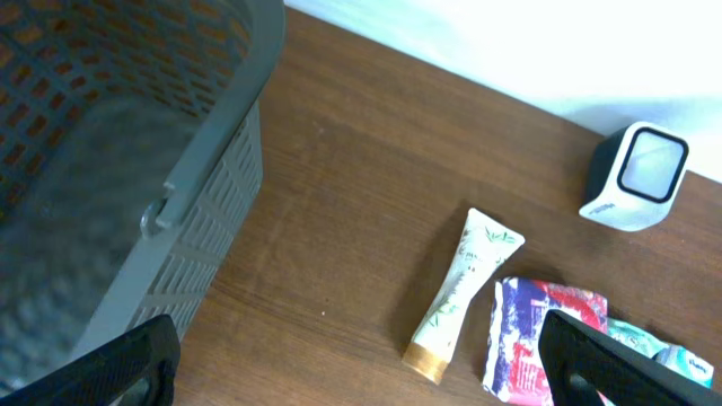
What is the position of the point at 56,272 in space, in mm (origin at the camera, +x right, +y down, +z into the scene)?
(-328, 73, 391)

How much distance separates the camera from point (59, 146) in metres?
0.418

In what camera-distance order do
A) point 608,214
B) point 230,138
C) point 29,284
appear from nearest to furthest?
point 230,138 → point 29,284 → point 608,214

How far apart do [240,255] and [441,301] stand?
253 millimetres

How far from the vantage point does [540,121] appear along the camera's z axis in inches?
21.79

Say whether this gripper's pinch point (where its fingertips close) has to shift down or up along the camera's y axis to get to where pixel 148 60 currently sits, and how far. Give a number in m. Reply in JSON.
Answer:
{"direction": "up", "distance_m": 0.183}

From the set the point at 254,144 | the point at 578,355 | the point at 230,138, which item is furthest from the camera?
the point at 254,144

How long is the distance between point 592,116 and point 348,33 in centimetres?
38.7

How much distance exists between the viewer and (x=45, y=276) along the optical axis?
15.30 inches

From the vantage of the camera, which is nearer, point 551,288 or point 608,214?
point 551,288

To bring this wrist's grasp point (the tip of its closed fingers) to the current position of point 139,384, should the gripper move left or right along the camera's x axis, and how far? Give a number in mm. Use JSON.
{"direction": "left", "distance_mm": 50}

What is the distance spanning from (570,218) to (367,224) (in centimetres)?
29.0

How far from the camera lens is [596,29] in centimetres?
41.7

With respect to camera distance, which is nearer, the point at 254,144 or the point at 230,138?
the point at 230,138

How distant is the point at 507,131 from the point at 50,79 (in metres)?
0.562

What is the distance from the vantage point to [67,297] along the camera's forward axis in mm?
386

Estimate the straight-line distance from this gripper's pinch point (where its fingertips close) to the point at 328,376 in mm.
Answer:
375

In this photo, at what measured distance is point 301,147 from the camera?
1.648 feet

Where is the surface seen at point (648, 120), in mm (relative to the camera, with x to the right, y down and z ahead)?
(399, -118, 504)

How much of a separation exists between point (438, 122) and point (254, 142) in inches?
11.79

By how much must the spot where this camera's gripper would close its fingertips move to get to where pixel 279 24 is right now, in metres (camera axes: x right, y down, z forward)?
(-0.048, -0.141, 0.121)

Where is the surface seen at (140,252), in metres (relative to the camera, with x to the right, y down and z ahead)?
(-0.109, 0.023, 0.180)

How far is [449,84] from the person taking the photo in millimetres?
554

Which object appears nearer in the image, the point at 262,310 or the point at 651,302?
the point at 262,310

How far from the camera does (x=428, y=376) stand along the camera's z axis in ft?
1.316

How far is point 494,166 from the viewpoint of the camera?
525 millimetres

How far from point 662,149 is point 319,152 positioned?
442 millimetres
